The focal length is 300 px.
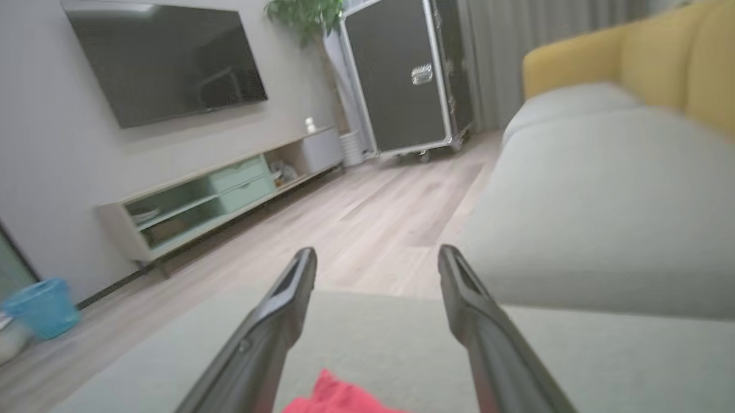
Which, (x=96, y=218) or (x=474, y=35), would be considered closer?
(x=96, y=218)

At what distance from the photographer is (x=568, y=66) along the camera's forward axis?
2.139 m

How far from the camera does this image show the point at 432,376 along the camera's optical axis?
0.246 metres

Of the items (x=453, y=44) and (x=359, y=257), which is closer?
(x=359, y=257)

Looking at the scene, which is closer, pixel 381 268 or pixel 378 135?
pixel 381 268

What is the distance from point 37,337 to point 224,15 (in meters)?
2.456

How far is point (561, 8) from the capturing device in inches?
105.14

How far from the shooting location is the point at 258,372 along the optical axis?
2.53 inches

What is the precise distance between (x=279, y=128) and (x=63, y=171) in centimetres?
162.9

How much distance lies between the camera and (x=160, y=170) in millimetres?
2063

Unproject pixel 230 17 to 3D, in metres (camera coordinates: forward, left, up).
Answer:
(2.493, 1.089, 1.503)

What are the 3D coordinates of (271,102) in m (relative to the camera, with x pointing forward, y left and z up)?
(2.867, 0.885, 0.953)

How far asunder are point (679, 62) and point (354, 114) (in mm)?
3008

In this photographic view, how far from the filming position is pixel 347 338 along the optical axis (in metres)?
0.325

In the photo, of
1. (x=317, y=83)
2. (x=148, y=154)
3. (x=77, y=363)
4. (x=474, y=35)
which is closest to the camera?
(x=77, y=363)

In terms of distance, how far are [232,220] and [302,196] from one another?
0.624 metres

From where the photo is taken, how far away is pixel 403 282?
1.055 m

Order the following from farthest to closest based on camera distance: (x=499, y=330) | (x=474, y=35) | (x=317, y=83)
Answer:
(x=317, y=83) > (x=474, y=35) > (x=499, y=330)

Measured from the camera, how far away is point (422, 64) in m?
2.347

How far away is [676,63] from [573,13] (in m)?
2.033

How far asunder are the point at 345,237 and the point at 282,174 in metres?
1.352

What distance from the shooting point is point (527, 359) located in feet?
0.200

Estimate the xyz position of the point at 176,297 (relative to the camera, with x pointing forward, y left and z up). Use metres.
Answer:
(1.477, 0.958, -0.456)
